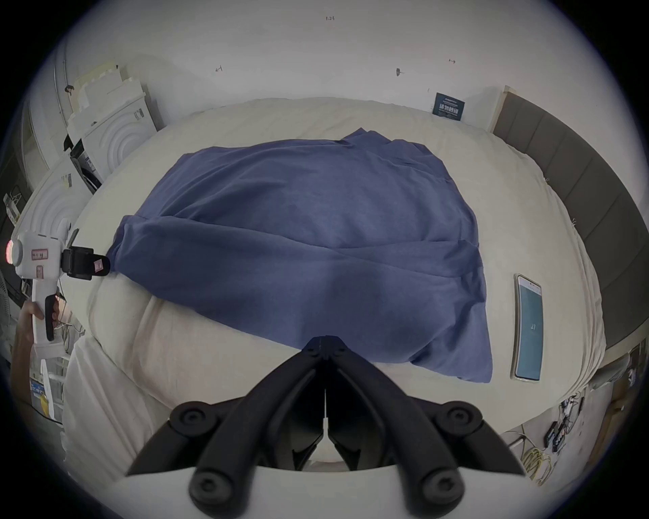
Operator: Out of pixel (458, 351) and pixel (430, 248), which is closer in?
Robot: Pixel (458, 351).
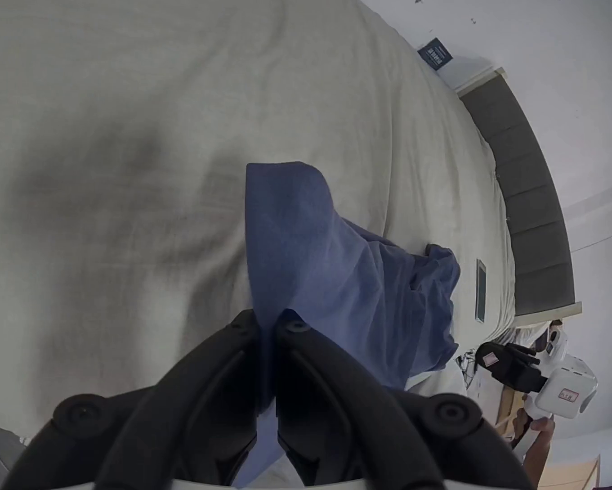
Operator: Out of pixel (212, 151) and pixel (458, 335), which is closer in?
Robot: Pixel (212, 151).
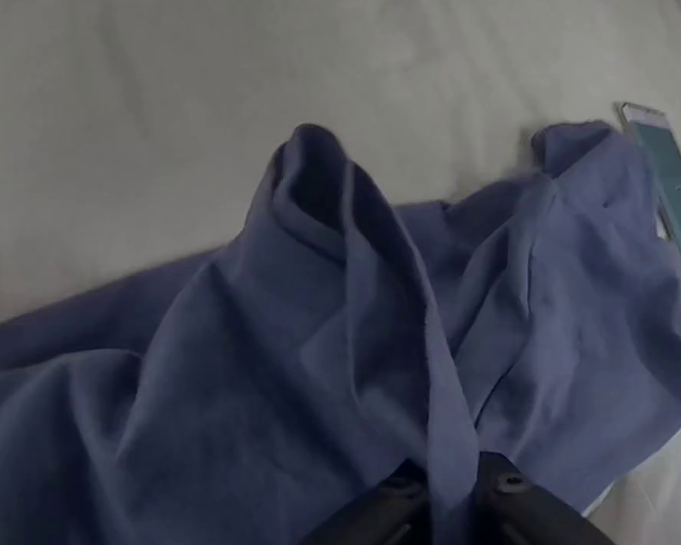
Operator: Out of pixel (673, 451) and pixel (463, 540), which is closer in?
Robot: Pixel (463, 540).
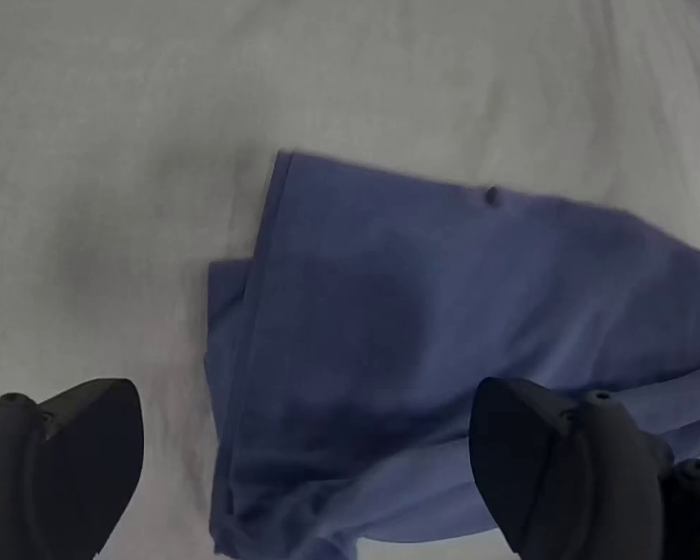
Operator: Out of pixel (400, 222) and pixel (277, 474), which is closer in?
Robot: Pixel (277, 474).
